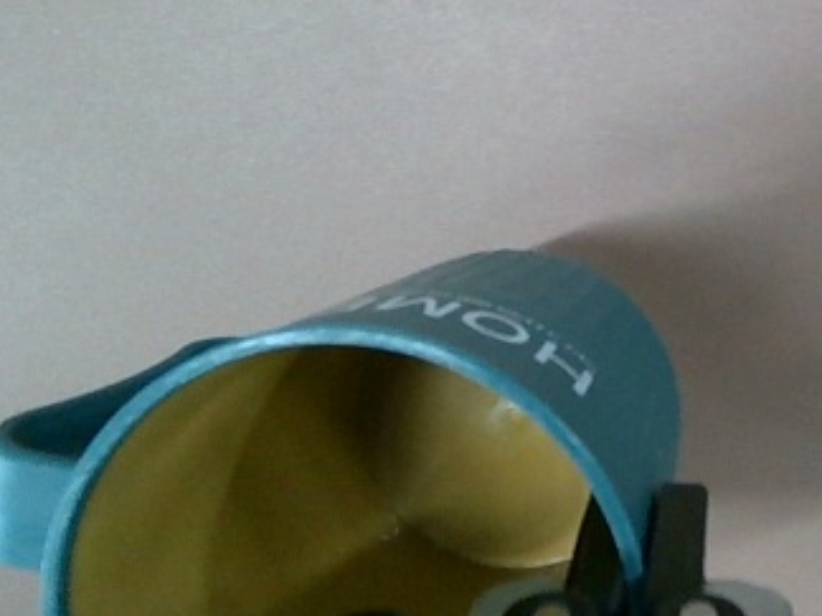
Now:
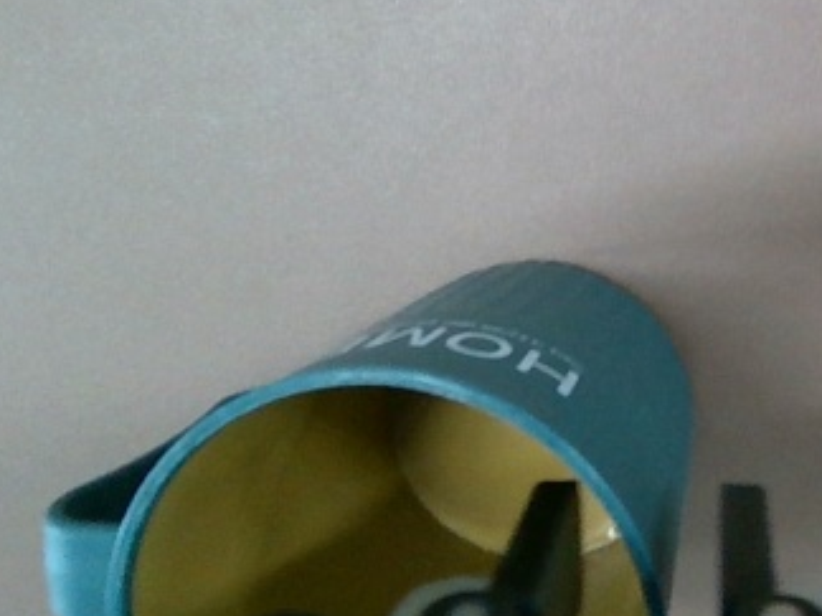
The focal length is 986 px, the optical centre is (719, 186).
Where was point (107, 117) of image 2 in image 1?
[158, 165]
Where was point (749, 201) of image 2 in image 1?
[728, 193]
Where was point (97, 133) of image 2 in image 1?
[151, 179]
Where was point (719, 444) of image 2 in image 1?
[721, 410]
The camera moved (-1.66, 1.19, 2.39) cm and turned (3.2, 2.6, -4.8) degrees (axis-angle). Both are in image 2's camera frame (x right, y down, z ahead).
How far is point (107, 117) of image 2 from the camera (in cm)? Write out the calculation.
Same point in image 1: (158, 165)
Lens distortion: small
With the camera's turn undone = (158, 165) rotated by (-3.2, -2.6, 4.8) degrees = (99, 170)
Parallax in y = 170 - 117 = 53 px
Pixels from centre = 170 - 186 = -16 px
Depth = (focal length * move down - pixels from centre * move ahead) / parallax = (986 * 1.19 - (-16) * 2.39) / 53 = (1173.34 - (-38.24)) / 53 = 1211.58 / 53 = 22.9 cm
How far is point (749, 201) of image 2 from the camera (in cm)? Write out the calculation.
Same point in image 1: (728, 193)
Lens distortion: small
With the camera's turn undone = (728, 193) rotated by (-3.2, -2.6, 4.8) degrees = (680, 247)
Parallax in x = 680 - 749 = -69 px
Pixels from centre = 680 - 719 = -39 px
Depth = (focal length * move right - pixels from centre * move ahead) / parallax = (986 * (-1.66) - (-39) * 2.39) / (-69) = (-1636.76 - (-93.21)) / (-69) = -1543.55 / (-69) = 22.4 cm
